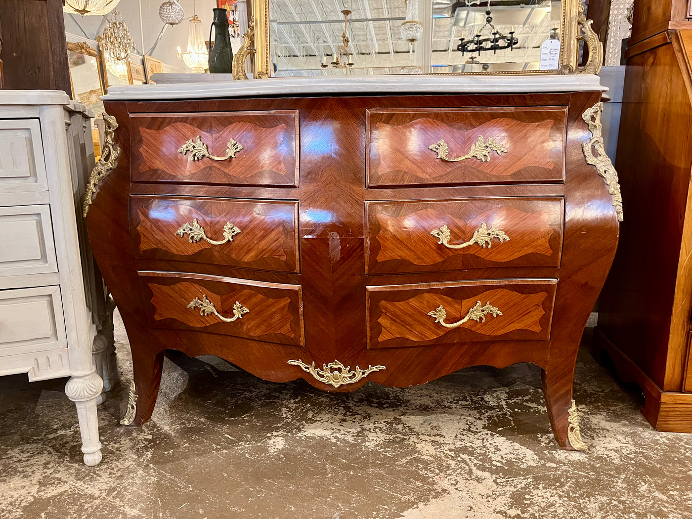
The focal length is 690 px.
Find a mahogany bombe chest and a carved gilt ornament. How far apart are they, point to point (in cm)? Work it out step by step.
Mahogany bombe chest: pixel (358, 229), depth ~ 156.7 cm
Carved gilt ornament: pixel (601, 156), depth ~ 159.3 cm
Difference in the image plane ~ 59.1 cm
Depth difference = 159.3 - 156.7 = 2.6 cm
Total distance = sqrt(difference in the image plane**2 + depth difference**2) = sqrt(59.1**2 + 2.6**2) = 59.2 cm
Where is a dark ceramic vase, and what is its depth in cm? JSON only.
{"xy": [221, 45], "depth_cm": 230.8}
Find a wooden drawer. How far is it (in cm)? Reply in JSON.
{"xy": [470, 140], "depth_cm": 158.5}
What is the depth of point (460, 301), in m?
1.649
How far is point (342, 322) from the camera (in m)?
1.631
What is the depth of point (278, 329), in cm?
167.1
